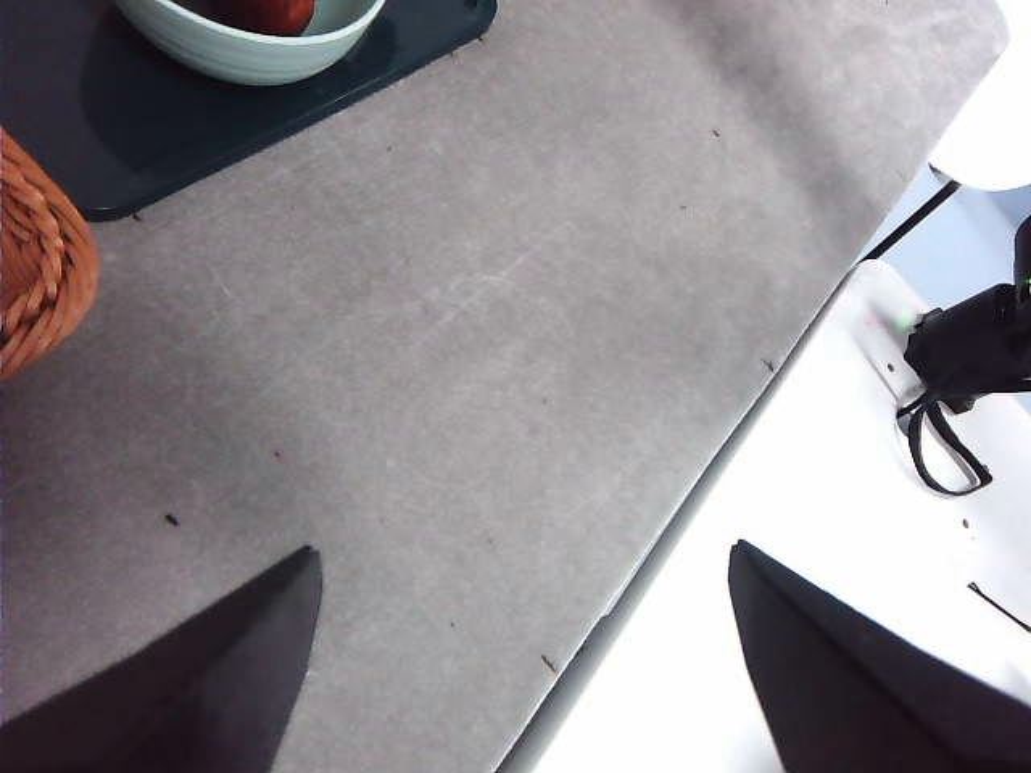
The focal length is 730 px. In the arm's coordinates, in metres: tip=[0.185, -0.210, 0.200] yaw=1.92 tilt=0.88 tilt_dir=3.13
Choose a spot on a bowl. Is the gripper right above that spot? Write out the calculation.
Bowl: at (244, 49)
Spot straight below the gripper: (341, 661)
Gap right in the picture ~ -0.071 m
Gap up in the picture ~ 0.215 m
Picture right, in the arm's axes = (cos(yaw), sin(yaw)) = (cos(1.92), sin(1.92)) = (-0.342, 0.940)
Picture up, in the arm's axes = (-sin(yaw), cos(yaw)) = (-0.940, -0.342)
Move = gap right * picture right + gap up * picture up = -0.071 * (-0.342, 0.940) + 0.215 * (-0.940, -0.342) = (-0.178, -0.140) m
Target = tip + move = (0.185, -0.210) + (-0.178, -0.140) = (0.007, -0.350) m
Distance to move = sqrt((-0.178)**2 + (-0.140)**2) = 0.226 m
Lined up (within 0.02 m)? 0.226 >= 0.02, so no
